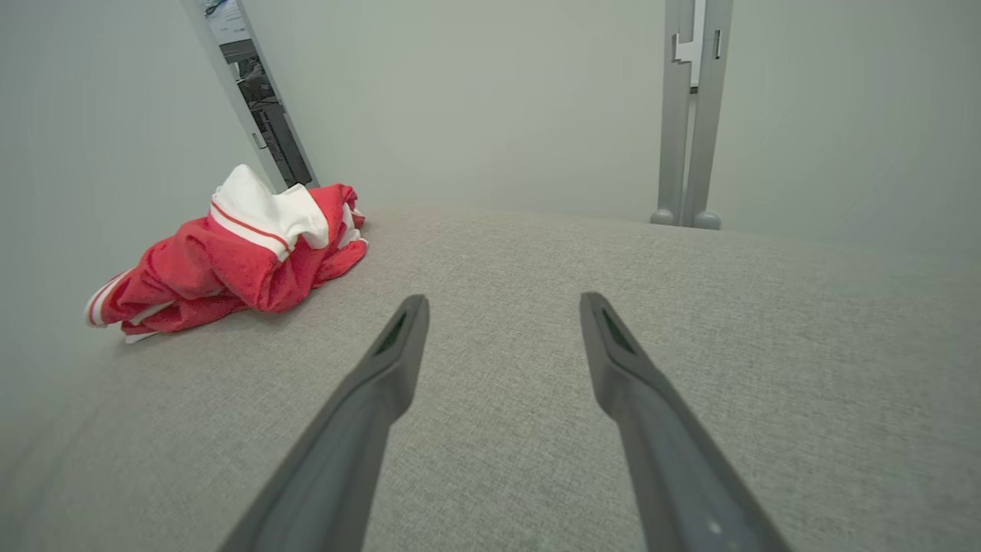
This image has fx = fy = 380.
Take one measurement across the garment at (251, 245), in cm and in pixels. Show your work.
Physical size ≈ 26.3 cm
Edges: (122, 330), (345, 184)
Size in pixels = √((345 − 122)² + (330 − 184)²) = 267 px
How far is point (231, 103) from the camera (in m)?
0.76
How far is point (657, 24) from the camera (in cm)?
50.7
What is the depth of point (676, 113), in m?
0.56
